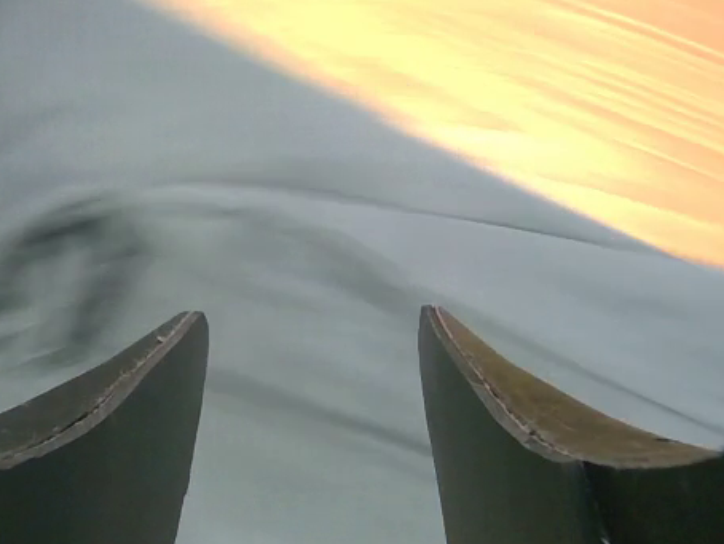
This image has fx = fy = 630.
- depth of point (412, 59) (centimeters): 25.6
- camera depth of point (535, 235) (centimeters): 26.3
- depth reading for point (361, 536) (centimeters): 25.6
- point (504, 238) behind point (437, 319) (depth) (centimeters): 12.4
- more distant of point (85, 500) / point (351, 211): point (351, 211)
